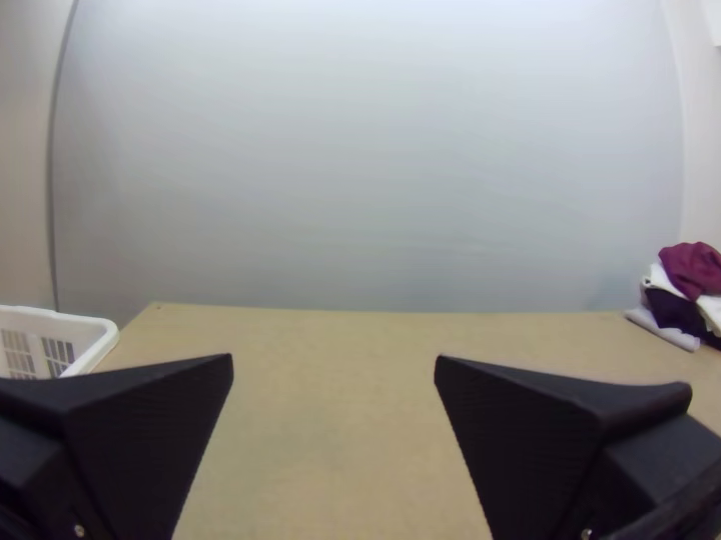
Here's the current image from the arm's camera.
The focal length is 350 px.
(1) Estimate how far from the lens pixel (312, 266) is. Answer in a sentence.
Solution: It's roughly 67.9 centimetres from the lens.
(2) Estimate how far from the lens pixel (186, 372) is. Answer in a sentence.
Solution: It's roughly 7.2 centimetres from the lens.
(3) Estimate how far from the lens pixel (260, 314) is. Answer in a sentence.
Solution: It's roughly 49.1 centimetres from the lens.
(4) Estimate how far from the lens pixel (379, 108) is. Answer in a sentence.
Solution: It's roughly 61.6 centimetres from the lens.
